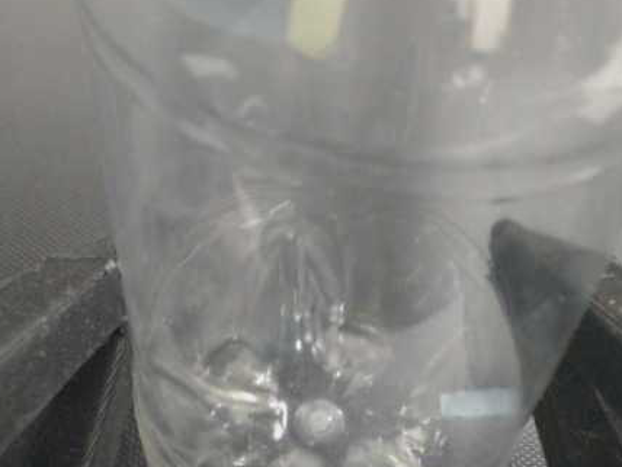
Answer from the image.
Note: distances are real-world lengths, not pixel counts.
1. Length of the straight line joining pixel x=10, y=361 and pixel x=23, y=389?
0.5 centimeters.
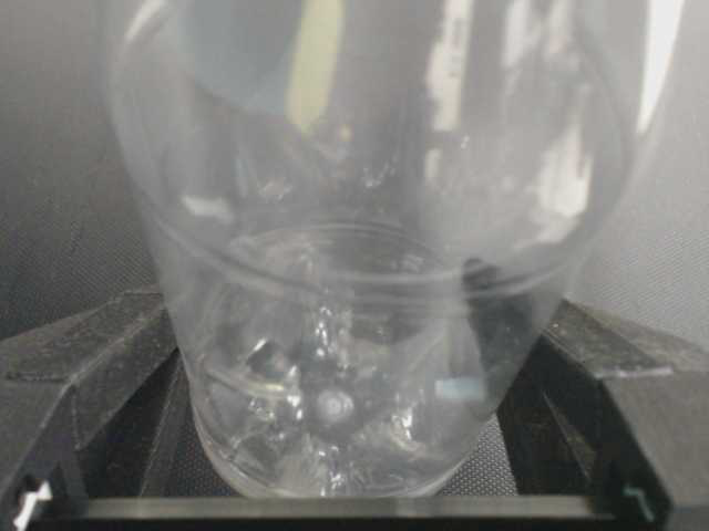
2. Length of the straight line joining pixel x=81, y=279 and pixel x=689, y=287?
17.0 centimeters.
